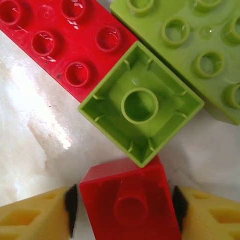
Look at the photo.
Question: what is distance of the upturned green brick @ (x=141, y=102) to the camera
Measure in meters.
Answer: I'd estimate 0.08 m.

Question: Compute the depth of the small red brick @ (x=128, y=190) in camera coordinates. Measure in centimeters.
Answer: I'd estimate 7 cm.

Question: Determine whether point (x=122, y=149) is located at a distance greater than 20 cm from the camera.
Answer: no

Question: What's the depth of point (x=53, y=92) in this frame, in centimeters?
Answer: Estimated at 9 cm.

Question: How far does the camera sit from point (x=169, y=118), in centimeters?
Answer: 8 cm.

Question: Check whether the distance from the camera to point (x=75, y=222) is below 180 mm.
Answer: yes

